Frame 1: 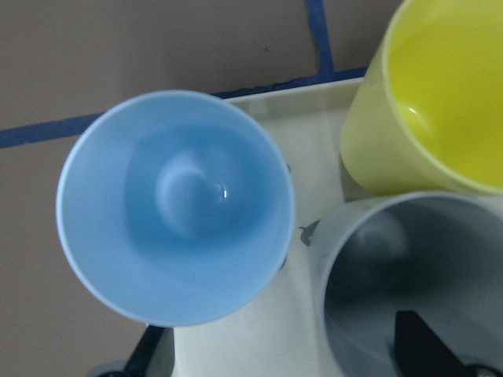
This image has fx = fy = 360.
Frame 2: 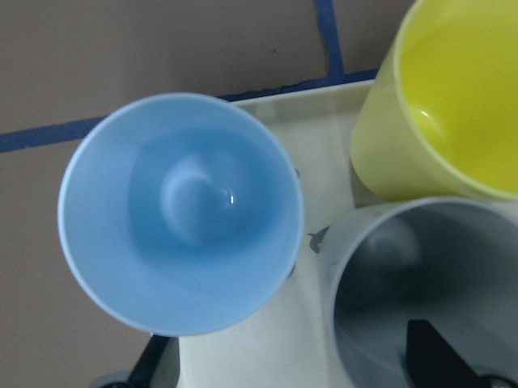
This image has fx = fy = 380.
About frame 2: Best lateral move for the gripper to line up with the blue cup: left.
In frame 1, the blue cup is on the left.
